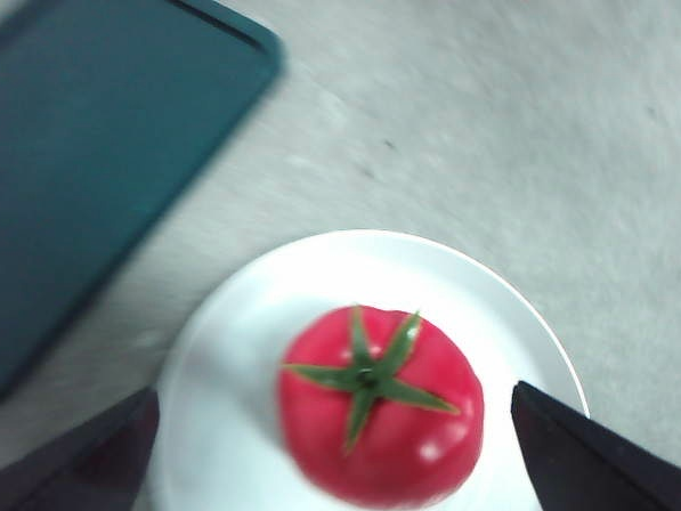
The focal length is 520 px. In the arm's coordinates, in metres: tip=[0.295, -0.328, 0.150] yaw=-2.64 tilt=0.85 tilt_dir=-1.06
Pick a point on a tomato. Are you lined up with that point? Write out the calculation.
Tomato: pixel (379, 406)
Going straight down, the gripper lands at: (342, 444)
Gap right in the picture ≈ 0.013 m
Gap up in the picture ≈ 0.013 m
Picture right, in the arm's axes = (cos(yaw), sin(yaw)) = (cos(-2.64), sin(-2.64)) = (-0.877, -0.481)
Picture up, in the arm's axes = (-sin(yaw), cos(yaw)) = (0.481, -0.877)
Move = gap right · picture right + gap up · picture up = 0.013 · (-0.877, -0.481) + 0.013 · (0.481, -0.877) = (-0.005, -0.018) m
Target = tip + move = (0.295, -0.328) + (-0.005, -0.018) = (0.290, -0.346) m
Length of the move = √((-0.005)² + (-0.018)²) = 0.019 m
Lined up (within 0.02 m)? 0.019 < 0.02, so yes
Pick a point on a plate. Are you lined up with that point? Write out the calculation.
Plate: pixel (237, 332)
Going straight down, the gripper lands at: (342, 444)
Gap right in the picture ≈ -0.050 m
Gap up in the picture ≈ 0.061 m
Picture right, in the arm's axes = (cos(yaw), sin(yaw)) = (cos(-2.64), sin(-2.64)) = (-0.877, -0.481)
Picture up, in the arm's axes = (-sin(yaw), cos(yaw)) = (0.481, -0.877)
Move = gap right · picture right + gap up · picture up = -0.050 · (-0.877, -0.481) + 0.061 · (0.481, -0.877) = (0.073, -0.029) m
Target = tip + move = (0.295, -0.328) + (0.073, -0.029) = (0.368, -0.357) m
Length of the move = √(0.073² + (-0.029)²) = 0.079 m
Lined up (within 0.02 m)? 0.079 ≥ 0.02, so no
